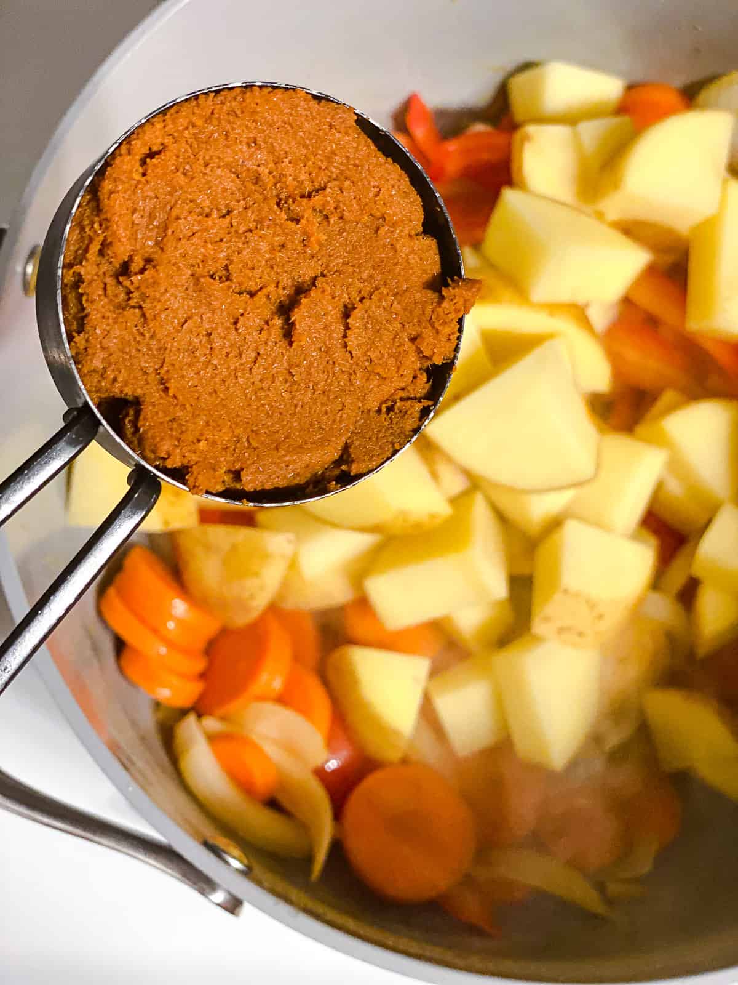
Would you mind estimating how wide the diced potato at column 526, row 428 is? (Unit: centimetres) Around 2.6 centimetres across.
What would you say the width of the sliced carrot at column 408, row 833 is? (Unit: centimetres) roughly 2.7 centimetres
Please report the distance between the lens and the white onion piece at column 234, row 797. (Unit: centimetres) Around 23.4 centimetres.
